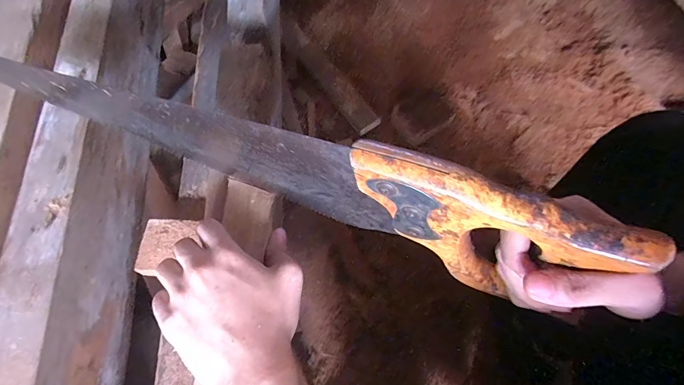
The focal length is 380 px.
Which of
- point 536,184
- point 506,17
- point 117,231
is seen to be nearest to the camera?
point 117,231

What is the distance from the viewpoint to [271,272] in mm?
265

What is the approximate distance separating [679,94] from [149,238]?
1.20 metres

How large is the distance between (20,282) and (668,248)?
0.45m

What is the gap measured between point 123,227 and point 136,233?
35mm

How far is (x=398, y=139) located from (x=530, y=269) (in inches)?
26.43

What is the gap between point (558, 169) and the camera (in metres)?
0.82

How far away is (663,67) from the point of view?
952 mm

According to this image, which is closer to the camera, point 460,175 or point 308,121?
point 460,175

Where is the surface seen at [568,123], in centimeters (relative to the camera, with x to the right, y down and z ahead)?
(51.8, -15.8, 87.9)

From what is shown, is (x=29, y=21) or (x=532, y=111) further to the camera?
(x=532, y=111)

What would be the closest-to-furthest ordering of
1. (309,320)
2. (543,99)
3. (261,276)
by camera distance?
(261,276), (309,320), (543,99)

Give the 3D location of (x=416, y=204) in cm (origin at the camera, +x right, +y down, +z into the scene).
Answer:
(4.5, 0.7, 22.9)

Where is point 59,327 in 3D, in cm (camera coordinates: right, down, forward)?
(-23.5, 11.2, 30.5)

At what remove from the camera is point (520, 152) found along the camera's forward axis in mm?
850

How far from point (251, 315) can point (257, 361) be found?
1.10 inches

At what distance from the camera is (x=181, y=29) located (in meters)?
1.01

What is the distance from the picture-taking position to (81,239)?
356 mm

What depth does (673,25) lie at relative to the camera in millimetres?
972

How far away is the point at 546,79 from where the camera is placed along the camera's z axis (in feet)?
3.02

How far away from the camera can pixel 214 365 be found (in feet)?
0.76

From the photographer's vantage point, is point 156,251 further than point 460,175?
Yes

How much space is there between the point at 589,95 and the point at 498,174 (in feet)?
1.03
